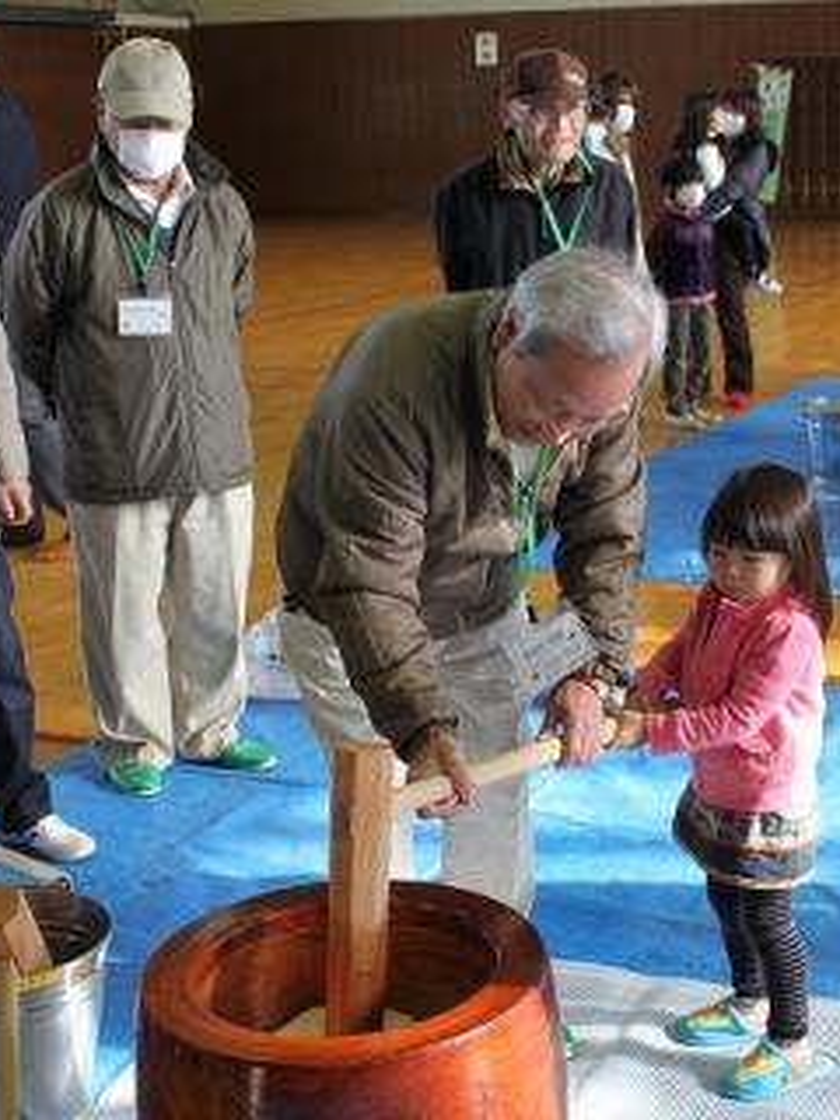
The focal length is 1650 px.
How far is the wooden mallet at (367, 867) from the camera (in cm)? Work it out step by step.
Edges: (371, 742), (371, 1030)
Real span ≈ 25.8 cm
Apparent span = 1030 - 742 = 288 px
Distance = focal length × real span / apparent span = 1650 × 25.8 / 288 = 147.8 cm
